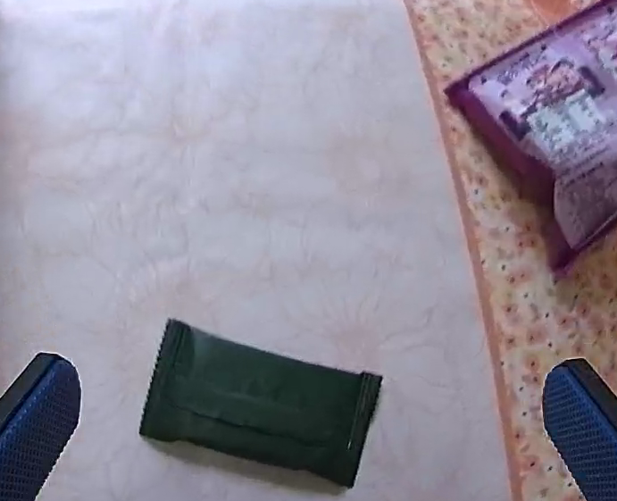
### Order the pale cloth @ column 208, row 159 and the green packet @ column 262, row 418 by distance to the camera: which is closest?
Checking the pale cloth @ column 208, row 159 against the green packet @ column 262, row 418, the one with less depth is the green packet.

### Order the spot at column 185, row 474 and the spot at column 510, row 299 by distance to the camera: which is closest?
Checking the spot at column 185, row 474 against the spot at column 510, row 299, the one with less depth is the spot at column 185, row 474.

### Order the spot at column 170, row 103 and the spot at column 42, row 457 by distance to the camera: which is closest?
Checking the spot at column 170, row 103 against the spot at column 42, row 457, the one with less depth is the spot at column 42, row 457.

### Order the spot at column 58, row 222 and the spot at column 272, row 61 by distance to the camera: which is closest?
Checking the spot at column 58, row 222 against the spot at column 272, row 61, the one with less depth is the spot at column 58, row 222.

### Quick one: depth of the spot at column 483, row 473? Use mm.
From the look of it, the spot at column 483, row 473 is 239 millimetres from the camera.

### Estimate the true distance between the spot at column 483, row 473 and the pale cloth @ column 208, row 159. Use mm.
The actual distance between the spot at column 483, row 473 and the pale cloth @ column 208, row 159 is close to 205 millimetres.

